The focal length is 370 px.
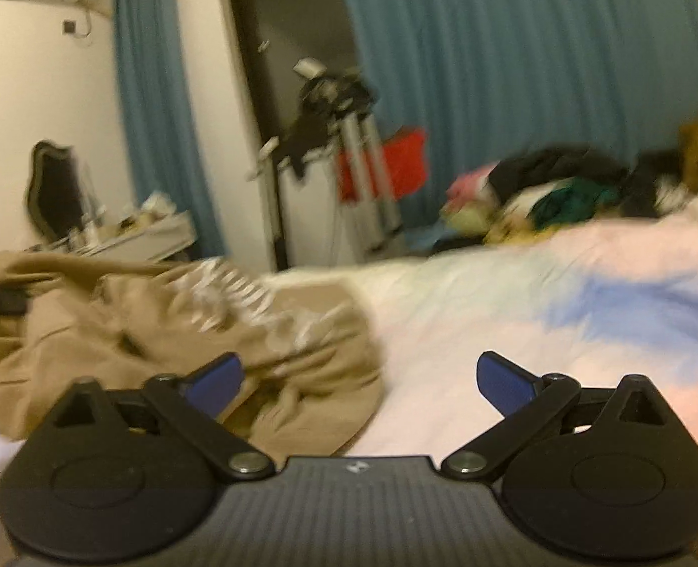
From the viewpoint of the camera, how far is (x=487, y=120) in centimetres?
132.8

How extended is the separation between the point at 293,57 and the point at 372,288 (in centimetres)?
168.8

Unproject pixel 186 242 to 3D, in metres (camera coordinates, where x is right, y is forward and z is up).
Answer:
(-0.831, 1.762, 0.203)

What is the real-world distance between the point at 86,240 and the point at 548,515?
1939 millimetres

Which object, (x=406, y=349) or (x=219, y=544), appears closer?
(x=219, y=544)

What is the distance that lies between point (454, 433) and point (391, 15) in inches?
62.47

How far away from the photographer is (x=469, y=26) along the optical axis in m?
1.189

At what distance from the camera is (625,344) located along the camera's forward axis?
0.838 ft

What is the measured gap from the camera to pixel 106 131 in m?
1.700

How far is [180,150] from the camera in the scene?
5.858 feet

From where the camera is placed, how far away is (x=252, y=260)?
6.544 feet

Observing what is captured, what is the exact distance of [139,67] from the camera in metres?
1.663

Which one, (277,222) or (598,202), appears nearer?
(598,202)

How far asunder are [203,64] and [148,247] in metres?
1.051

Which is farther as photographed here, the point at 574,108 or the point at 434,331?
the point at 574,108

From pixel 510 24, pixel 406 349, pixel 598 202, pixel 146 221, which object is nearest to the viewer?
pixel 406 349

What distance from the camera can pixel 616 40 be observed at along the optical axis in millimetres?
961

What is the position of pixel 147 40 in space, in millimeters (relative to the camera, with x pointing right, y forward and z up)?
(-1185, 1581, 1390)

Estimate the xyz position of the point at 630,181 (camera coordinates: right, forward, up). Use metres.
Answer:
(0.841, 0.846, 0.298)

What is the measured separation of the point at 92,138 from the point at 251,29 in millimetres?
1083

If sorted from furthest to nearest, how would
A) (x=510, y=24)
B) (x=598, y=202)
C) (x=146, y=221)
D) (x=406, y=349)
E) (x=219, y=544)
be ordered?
1. (x=146, y=221)
2. (x=510, y=24)
3. (x=598, y=202)
4. (x=406, y=349)
5. (x=219, y=544)

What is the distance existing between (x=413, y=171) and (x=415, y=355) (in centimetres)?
92.1

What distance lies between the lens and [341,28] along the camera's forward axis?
153.5 cm
